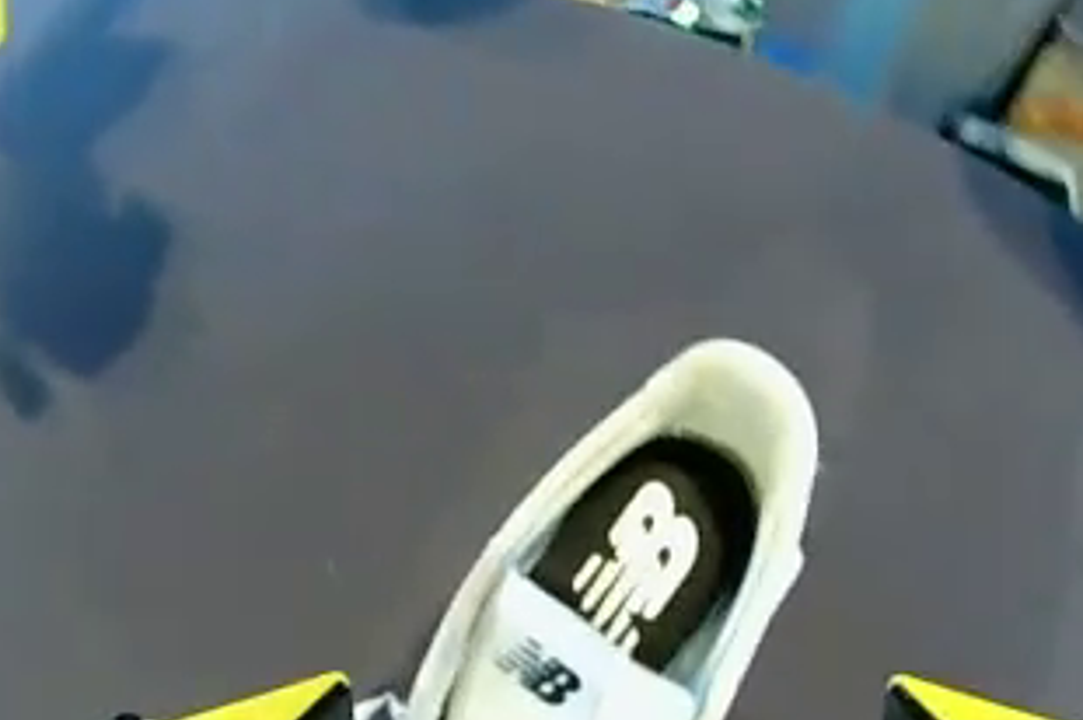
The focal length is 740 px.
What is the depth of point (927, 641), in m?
0.28
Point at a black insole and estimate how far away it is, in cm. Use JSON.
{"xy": [648, 557], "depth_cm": 19.9}
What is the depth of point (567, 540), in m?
0.20
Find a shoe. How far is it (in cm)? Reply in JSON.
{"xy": [585, 662], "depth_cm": 16.4}
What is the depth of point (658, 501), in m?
0.20
